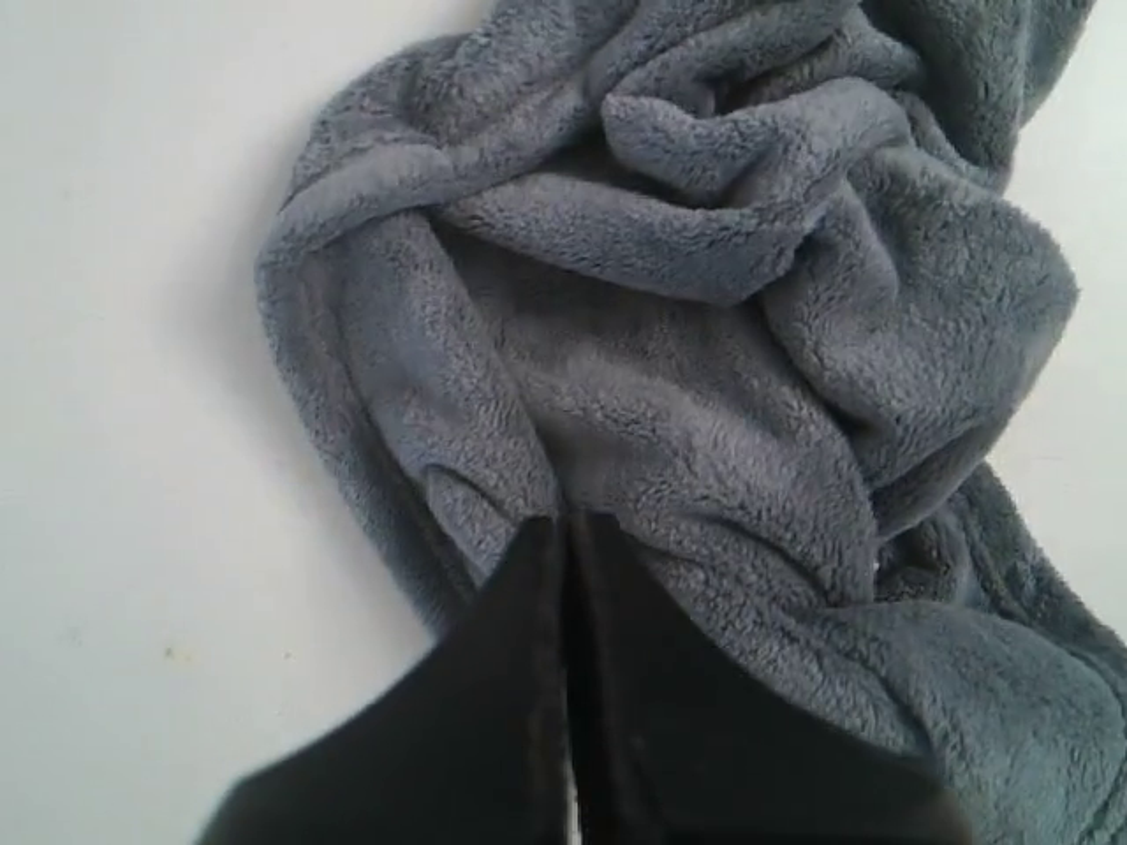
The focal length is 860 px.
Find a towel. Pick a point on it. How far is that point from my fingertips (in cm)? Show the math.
Where the fingertips would meet: at (572, 615), depth ≈ 12.0 cm
Towel: at (682, 268), depth ≈ 24.4 cm
Ahead = object depth - fingertip depth = 24.4 - 12.0 = 12.4 cm
Right of the fingertips ≈ 3.3 cm
Down from the fingertips ≈ -6.4 cm
Straight-line distance = √(ahead² + right² + down²) = √(12.4² + 3.3² + (-6.4)²) = 14.3 cm
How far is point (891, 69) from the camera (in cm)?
27.1
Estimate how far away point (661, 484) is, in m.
0.24
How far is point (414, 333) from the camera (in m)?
0.26
